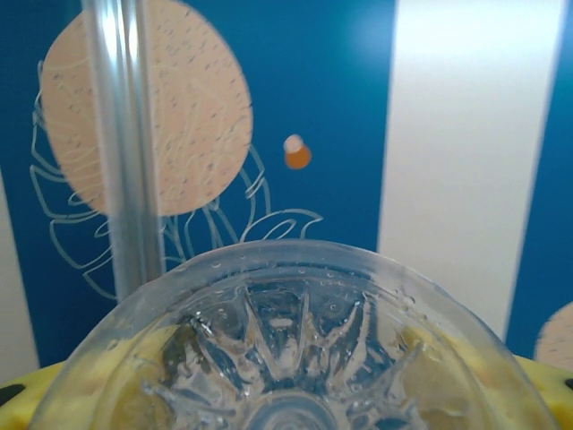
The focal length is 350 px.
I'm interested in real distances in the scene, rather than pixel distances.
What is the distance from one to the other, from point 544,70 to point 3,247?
456 millimetres

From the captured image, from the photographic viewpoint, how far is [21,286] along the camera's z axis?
298 millimetres

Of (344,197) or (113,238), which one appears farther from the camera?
(113,238)

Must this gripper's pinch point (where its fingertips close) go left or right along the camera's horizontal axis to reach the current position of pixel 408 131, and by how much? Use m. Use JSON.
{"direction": "right", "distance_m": 0.108}

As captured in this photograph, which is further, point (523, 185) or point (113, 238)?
point (113, 238)

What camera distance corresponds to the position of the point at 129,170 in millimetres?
384

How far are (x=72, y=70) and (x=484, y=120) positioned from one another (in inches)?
14.72

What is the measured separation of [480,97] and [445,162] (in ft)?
0.195

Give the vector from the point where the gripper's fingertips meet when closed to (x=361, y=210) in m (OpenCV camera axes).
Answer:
(0.071, -0.038, 0.251)

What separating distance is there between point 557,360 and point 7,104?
1.719 ft

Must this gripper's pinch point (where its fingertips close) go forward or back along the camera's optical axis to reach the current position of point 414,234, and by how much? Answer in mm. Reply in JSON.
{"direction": "forward", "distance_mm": 241}

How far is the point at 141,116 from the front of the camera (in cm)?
38.0

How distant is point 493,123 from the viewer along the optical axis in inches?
11.58

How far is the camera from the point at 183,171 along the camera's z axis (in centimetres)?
39.3

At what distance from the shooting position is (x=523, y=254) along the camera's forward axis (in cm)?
31.0

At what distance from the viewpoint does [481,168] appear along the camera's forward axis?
1.000ft

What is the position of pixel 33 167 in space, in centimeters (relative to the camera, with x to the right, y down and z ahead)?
(-21.9, -4.0, 30.0)

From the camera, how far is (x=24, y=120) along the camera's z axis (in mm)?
290

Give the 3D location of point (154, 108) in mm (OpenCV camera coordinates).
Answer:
(-146, -116, 385)

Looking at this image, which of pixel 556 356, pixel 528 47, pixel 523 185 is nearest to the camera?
pixel 528 47

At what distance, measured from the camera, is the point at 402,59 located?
0.996 ft

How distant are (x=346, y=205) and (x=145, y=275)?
9.86 inches

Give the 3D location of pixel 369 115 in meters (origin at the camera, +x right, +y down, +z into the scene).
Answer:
(0.075, -0.091, 0.322)

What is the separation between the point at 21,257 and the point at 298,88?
11.31 inches

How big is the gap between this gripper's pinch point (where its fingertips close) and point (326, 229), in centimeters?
27.0

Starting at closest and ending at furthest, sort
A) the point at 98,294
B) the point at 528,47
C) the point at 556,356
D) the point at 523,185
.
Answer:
1. the point at 528,47
2. the point at 523,185
3. the point at 556,356
4. the point at 98,294

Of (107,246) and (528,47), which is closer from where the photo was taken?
(528,47)
